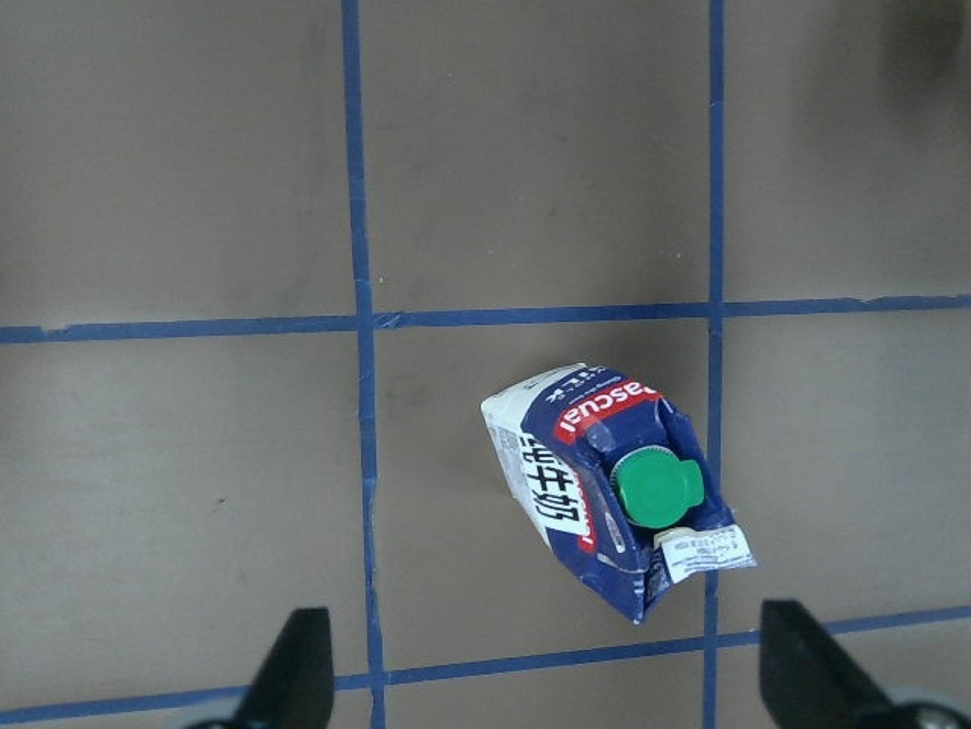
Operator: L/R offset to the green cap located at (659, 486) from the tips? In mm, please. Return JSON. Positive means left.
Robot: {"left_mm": -57}
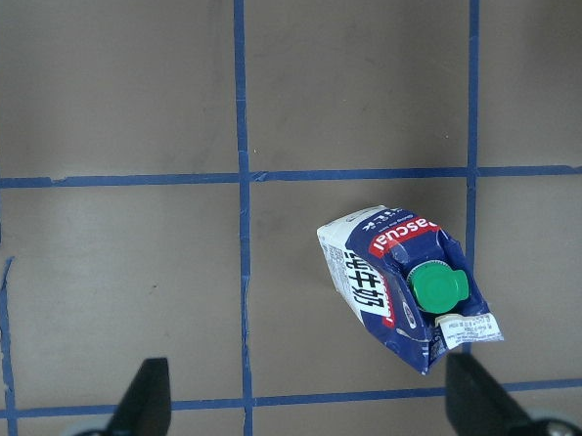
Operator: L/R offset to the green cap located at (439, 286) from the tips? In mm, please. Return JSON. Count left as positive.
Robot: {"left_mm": -94}
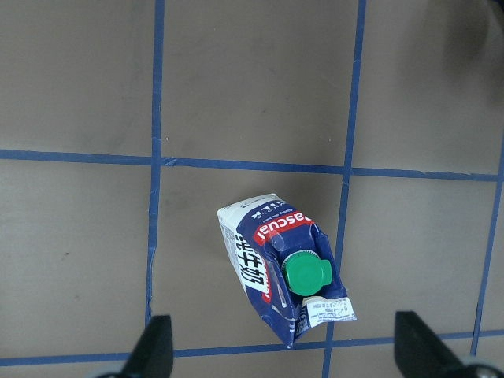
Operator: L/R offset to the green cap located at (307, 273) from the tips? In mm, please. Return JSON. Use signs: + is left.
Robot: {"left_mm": -28}
